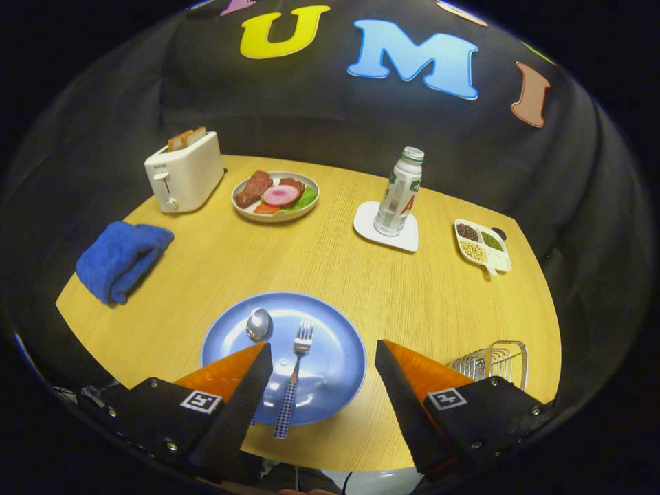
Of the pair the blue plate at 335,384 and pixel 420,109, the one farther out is pixel 420,109.
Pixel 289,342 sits 24.4 cm from the camera.
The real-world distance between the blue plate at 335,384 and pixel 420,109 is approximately 64.3 cm.
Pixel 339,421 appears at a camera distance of 17.9 cm.
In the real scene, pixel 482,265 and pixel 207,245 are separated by 52.7 cm, point to point.
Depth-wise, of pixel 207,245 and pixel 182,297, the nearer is pixel 182,297.
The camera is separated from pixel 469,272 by 36.6 cm.
